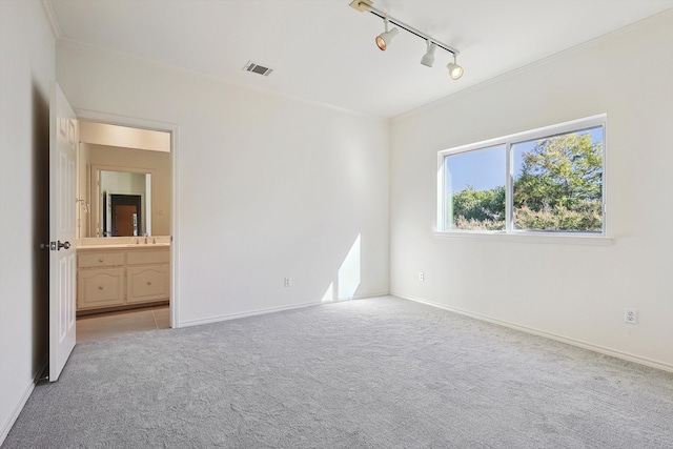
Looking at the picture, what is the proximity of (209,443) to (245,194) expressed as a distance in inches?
106

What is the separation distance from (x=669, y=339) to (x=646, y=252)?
2.13 feet

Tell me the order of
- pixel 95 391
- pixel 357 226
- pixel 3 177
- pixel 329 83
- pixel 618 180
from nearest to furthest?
pixel 3 177 → pixel 95 391 → pixel 618 180 → pixel 329 83 → pixel 357 226

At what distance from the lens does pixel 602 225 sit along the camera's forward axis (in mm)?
2926

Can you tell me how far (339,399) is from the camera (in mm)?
2072

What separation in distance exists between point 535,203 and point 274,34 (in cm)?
299

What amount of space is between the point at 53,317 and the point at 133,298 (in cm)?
224

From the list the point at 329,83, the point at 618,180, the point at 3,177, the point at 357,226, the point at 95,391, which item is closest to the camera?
the point at 3,177

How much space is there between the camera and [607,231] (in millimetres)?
2834

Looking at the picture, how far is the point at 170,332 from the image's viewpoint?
3301 millimetres

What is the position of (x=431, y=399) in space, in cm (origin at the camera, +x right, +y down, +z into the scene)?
(59, 109, 208)

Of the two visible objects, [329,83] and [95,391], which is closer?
[95,391]

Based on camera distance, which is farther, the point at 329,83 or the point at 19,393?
the point at 329,83

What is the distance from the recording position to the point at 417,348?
2926 millimetres

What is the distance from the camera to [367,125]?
4918 millimetres

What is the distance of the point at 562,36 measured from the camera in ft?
9.23

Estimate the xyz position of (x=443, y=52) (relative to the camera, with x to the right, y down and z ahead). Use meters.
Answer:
(1.00, -1.61, 3.12)

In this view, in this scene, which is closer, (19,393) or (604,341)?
(19,393)

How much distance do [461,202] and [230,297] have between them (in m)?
3.05

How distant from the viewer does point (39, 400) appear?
2.02 m

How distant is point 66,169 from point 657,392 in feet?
14.8

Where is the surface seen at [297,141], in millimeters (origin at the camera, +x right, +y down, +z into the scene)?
(-505, -1063, 4262)

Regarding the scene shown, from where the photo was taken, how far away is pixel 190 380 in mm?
2312
